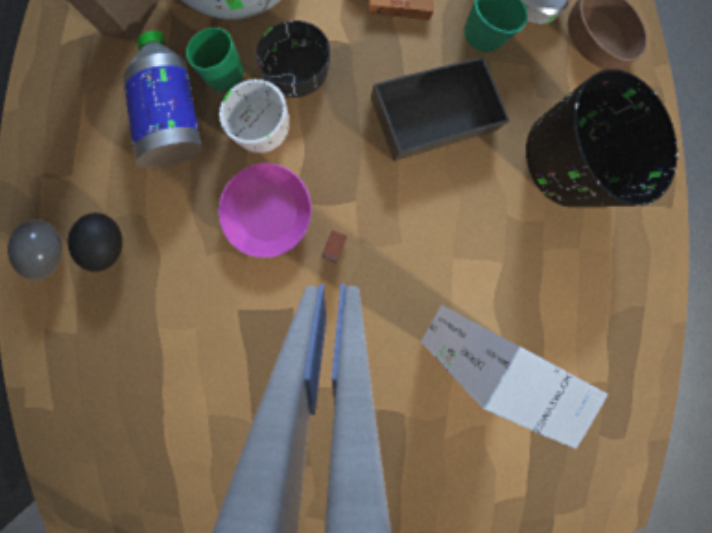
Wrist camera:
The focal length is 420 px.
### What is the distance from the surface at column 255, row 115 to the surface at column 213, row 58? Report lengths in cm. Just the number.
8.6

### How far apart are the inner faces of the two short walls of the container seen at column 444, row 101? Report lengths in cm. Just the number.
11.4

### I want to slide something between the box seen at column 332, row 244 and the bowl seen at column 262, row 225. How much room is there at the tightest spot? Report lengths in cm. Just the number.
2.2

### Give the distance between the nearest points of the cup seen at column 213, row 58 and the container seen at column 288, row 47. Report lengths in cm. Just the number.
1.9

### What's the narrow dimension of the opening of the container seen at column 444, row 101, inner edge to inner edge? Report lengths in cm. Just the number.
6.8

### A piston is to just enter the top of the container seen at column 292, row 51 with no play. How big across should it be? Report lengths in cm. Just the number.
7.0

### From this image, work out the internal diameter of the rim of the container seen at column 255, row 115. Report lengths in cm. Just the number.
5.7

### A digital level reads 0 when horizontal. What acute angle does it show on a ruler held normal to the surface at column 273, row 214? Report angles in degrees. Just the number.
90

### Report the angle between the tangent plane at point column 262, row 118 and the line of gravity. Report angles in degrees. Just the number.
90

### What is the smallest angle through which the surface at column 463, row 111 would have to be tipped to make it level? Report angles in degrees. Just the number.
0

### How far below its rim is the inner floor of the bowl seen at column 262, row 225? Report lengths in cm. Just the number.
1.9

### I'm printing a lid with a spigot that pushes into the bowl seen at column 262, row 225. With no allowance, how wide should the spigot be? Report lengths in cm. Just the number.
8.6

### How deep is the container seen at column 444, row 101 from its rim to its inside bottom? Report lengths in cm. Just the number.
3.7

